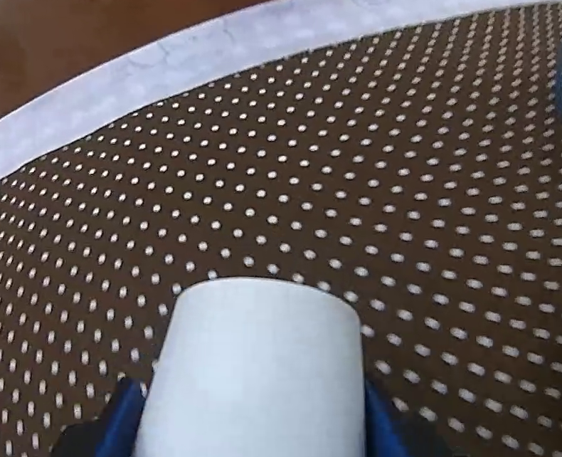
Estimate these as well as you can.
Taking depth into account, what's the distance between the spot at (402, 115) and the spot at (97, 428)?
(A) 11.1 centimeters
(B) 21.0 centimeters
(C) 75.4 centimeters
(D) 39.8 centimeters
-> (B) 21.0 centimeters
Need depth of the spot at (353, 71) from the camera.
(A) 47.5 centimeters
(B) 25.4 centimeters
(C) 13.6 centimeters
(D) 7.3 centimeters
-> (B) 25.4 centimeters
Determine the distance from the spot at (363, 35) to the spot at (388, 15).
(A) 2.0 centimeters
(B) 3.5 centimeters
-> (B) 3.5 centimeters
